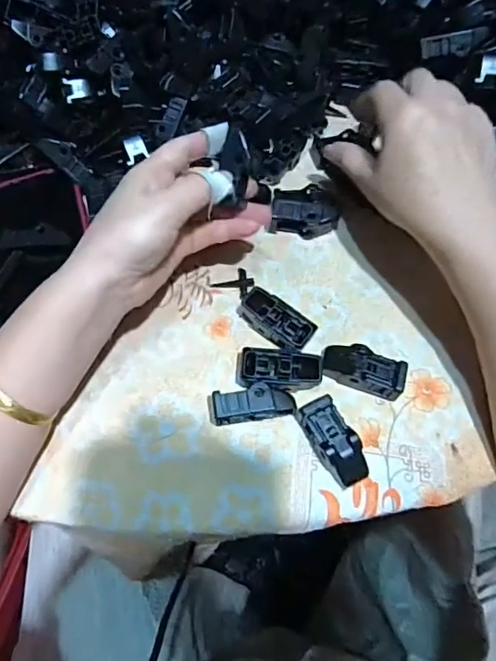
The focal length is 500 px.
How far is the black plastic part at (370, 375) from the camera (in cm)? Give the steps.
Opposite edges: (322, 353), (405, 383)
Physical size: about 5.5 cm
Size in pixels = sqrt((405 - 322)^2 + (383 - 353)^2) = 88 px
Depth = focal length * physical size / size in pixels = 500 * 5.5 / 88 = 31.2 cm
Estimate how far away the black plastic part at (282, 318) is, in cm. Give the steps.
Opposite edges: (241, 296), (306, 344)
Physical size: about 5.4 cm
Size in pixels = sqrt((306 - 241)^2 + (344 - 296)^2) = 81 px
Depth = focal length * physical size / size in pixels = 500 * 5.4 / 81 = 33.3 cm
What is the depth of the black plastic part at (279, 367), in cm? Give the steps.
Opposite edges: (236, 367), (322, 374)
Physical size: about 5.5 cm
Size in pixels = sqrt((322 - 236)^2 + (374 - 367)^2) = 86 px
Depth = focal length * physical size / size in pixels = 500 * 5.5 / 86 = 32.0 cm
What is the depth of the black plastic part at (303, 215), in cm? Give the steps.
Opposite edges: (271, 212), (338, 212)
Physical size: about 5.0 cm
Size in pixels = 338 - 271 = 67 px
Depth = focal length * physical size / size in pixels = 500 * 5.0 / 67 = 37.3 cm
